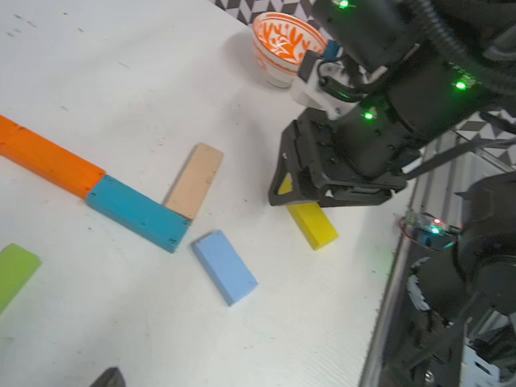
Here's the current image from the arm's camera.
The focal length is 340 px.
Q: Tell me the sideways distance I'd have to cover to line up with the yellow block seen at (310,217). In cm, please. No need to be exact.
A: 8 cm right.
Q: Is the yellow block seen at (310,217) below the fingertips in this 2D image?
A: No.
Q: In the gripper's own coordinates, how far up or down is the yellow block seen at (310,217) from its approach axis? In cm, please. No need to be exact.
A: 10 cm down.
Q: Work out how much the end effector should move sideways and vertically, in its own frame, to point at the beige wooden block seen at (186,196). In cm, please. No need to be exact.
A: 5 cm left / 7 cm down.
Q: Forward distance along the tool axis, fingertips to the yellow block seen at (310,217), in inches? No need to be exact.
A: 9 in.
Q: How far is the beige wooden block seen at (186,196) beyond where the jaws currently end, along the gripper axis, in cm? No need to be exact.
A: 22 cm.
